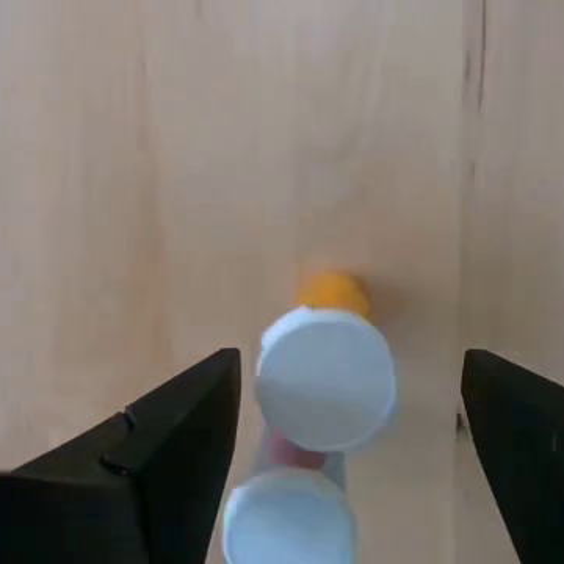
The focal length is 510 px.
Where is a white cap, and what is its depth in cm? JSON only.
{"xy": [328, 365], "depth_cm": 9.2}
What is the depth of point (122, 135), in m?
0.153
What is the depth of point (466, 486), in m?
0.171
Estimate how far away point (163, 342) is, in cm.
16.6
